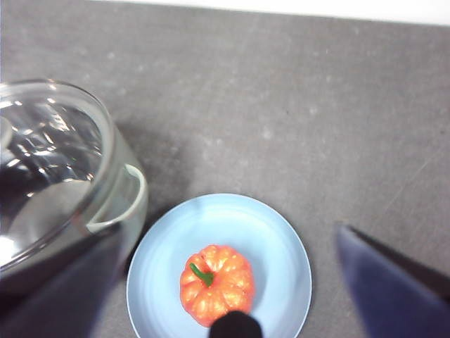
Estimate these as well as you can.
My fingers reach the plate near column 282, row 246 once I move 6 cm right, 15 cm down and 20 cm forward.
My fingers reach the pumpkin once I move 1 cm left, 14 cm down and 13 cm forward.
